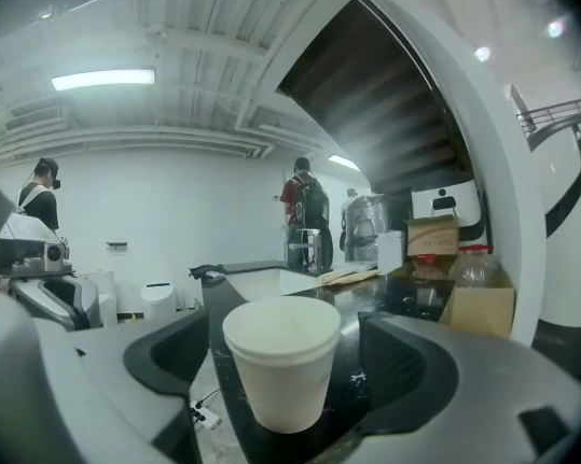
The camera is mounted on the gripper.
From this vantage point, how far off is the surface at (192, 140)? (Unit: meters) 2.23 meters
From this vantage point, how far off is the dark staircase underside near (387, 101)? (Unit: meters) 1.42 meters
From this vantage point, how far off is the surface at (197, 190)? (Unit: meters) 2.45 meters
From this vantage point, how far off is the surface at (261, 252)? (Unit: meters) 2.96 meters
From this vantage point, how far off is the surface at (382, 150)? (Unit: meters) 1.98 meters
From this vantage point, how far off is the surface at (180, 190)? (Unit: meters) 2.29 meters
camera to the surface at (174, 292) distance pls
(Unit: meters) 1.79 meters
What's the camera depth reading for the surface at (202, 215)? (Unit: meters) 2.45 meters
